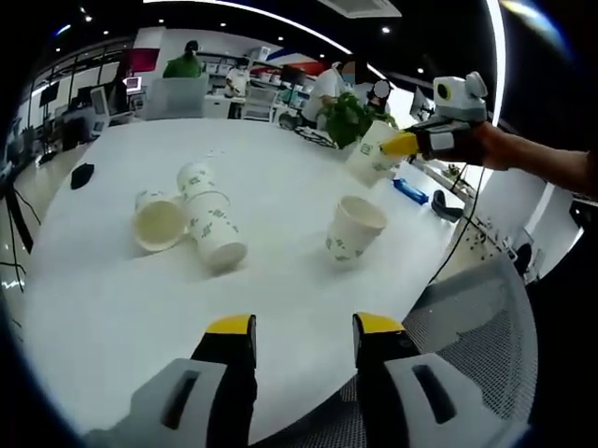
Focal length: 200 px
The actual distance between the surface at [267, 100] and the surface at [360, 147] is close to two hundred ninety-nine centimetres.
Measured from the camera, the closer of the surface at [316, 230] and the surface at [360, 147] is the surface at [360, 147].
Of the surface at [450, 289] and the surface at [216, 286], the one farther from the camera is the surface at [450, 289].
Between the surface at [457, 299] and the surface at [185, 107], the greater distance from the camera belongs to the surface at [185, 107].
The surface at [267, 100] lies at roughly two hundred fifty-seven centimetres from the camera.
